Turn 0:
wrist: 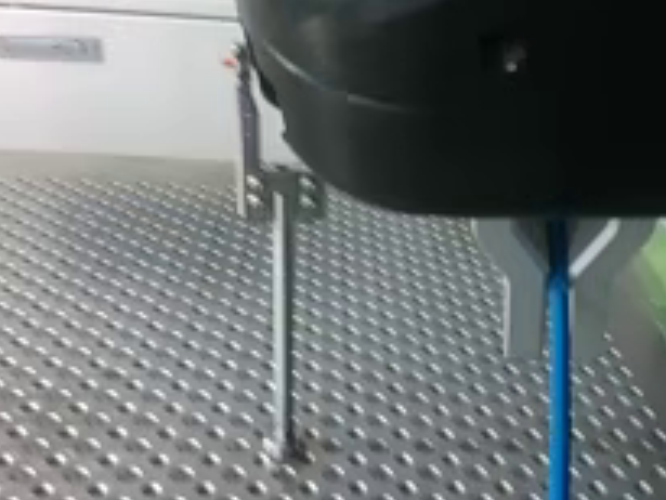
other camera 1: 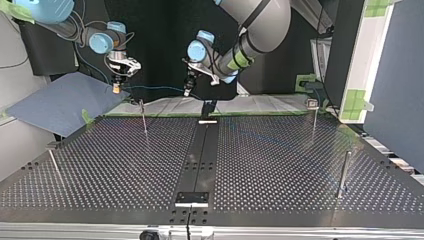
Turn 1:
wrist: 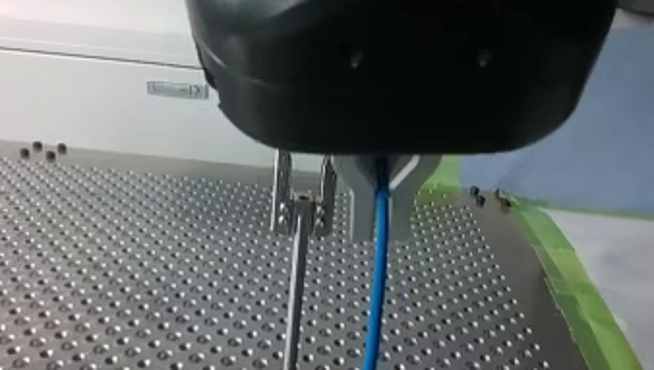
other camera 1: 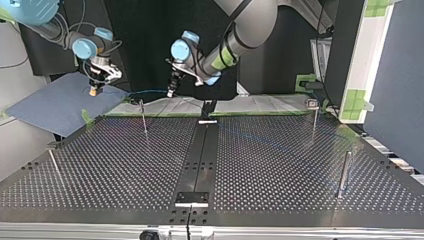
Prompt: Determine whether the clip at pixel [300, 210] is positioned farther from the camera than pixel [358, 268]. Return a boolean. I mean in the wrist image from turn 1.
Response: False

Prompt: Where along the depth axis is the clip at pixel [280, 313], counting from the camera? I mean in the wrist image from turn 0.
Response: 398 millimetres.

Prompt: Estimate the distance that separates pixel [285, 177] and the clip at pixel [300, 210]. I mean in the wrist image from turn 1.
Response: 19 millimetres.

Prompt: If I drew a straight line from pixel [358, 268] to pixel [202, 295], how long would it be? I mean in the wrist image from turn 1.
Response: 137 millimetres.

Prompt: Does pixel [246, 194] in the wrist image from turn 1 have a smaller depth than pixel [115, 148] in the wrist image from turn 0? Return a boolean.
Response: True

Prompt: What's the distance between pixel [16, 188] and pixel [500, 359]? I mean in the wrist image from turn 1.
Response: 480 millimetres.

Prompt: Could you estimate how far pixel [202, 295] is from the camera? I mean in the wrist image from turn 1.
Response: 437 millimetres.

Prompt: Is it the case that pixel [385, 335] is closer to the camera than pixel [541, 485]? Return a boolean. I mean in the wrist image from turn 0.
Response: False

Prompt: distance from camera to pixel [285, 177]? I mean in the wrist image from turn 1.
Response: 299 millimetres.

